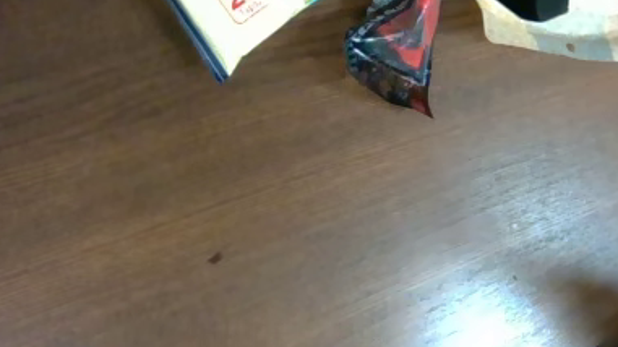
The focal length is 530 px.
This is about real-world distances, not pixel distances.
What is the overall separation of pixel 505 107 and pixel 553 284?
6.13 inches

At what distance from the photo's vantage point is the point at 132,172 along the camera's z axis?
0.321 meters

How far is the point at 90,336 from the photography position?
0.319 meters

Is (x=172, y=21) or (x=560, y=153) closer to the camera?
(x=172, y=21)

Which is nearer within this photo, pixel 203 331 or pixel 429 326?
pixel 203 331

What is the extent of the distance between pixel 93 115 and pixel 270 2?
118 millimetres

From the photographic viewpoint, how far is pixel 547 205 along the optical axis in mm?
407

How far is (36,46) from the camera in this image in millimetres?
306

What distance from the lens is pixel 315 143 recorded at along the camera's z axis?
13.79 inches

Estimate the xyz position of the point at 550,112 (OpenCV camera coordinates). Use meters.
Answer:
(0.195, -0.050, 0.404)

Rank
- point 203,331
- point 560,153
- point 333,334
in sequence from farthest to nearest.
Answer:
point 560,153 > point 333,334 > point 203,331

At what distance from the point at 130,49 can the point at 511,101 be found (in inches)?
10.47

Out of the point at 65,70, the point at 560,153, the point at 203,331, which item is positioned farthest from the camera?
the point at 560,153

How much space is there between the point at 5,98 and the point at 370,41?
20.2 cm

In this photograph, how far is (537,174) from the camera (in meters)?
0.403

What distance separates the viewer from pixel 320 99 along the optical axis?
0.350 m

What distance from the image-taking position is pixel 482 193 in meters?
0.389

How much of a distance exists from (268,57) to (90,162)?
119 millimetres

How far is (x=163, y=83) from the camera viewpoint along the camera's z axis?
323 mm

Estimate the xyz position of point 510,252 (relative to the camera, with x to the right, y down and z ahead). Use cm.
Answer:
(16.0, 6.2, 39.9)

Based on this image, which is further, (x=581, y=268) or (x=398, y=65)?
(x=581, y=268)

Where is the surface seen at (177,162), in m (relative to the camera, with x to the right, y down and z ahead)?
(-0.076, -0.006, 0.327)

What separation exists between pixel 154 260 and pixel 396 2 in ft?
0.720
